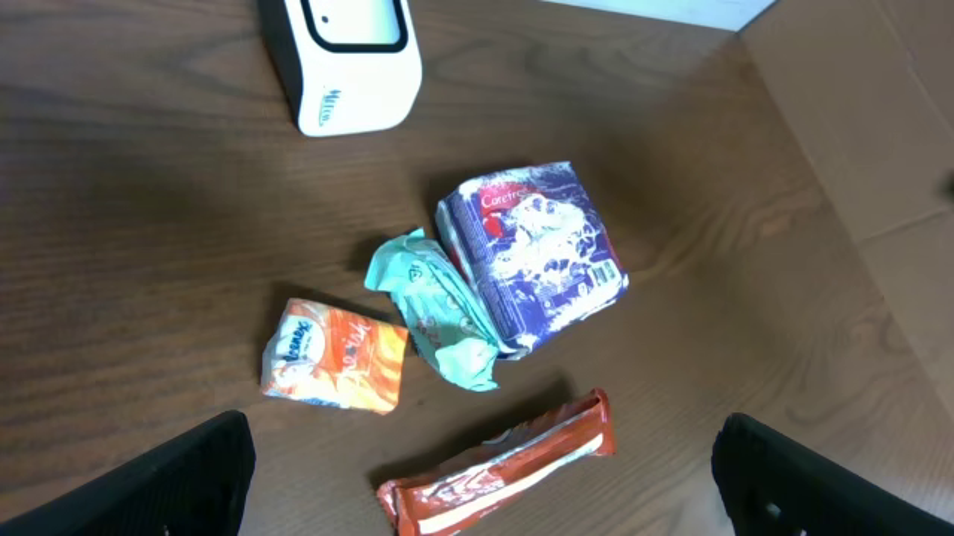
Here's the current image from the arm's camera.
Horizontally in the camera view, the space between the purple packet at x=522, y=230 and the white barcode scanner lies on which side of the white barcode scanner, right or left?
right
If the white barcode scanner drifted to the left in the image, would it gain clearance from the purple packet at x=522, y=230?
yes
